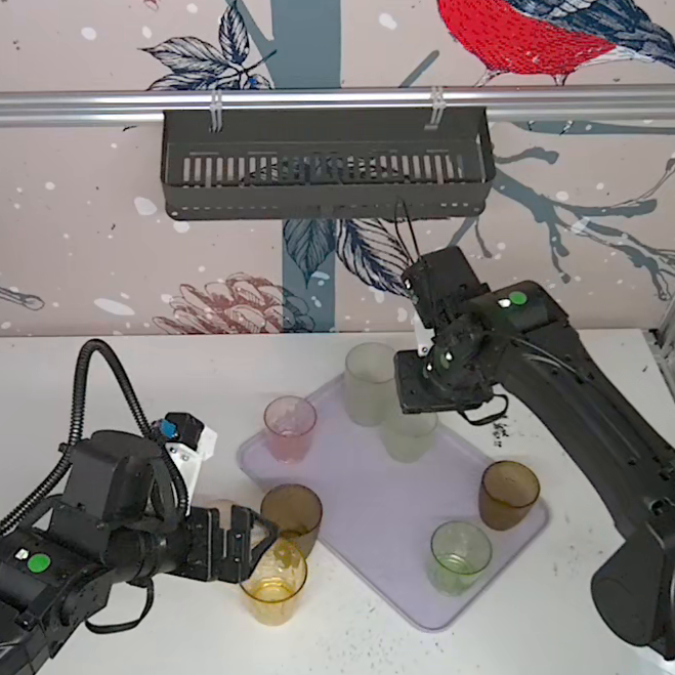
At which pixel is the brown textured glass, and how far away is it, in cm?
(509, 489), 99.6 cm
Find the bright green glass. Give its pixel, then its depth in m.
(459, 555), 0.963 m
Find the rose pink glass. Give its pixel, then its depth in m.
(288, 421), 1.082 m
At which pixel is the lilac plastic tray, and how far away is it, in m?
(379, 503), 1.005 m
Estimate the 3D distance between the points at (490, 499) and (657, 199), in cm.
51.8
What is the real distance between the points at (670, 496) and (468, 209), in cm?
49.6
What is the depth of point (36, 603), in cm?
50.5
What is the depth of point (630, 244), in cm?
113.9
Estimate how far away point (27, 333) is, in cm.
125.2
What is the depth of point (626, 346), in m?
1.219
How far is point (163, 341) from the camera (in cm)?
126.2
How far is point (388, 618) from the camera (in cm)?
92.4
